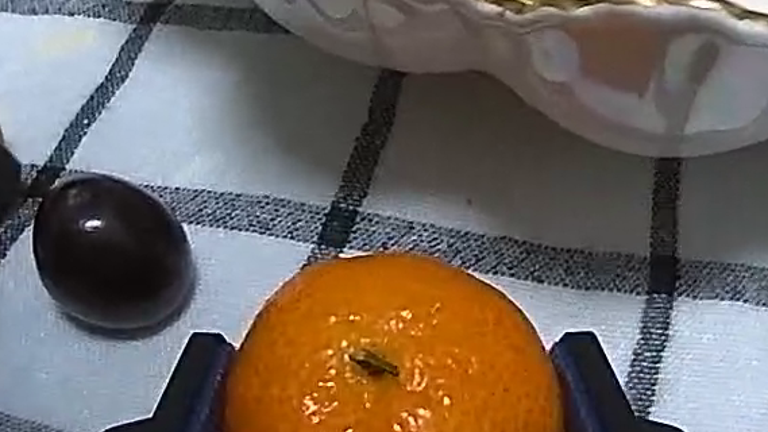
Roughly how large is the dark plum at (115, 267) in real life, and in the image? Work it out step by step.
True span ≈ 2.9 cm
Edges: (92, 173), (133, 336)
Span in the image = √((133 − 92)² + (336 − 173)²) = 168 px
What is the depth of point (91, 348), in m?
0.137
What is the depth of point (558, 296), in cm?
14.1
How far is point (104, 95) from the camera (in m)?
0.178
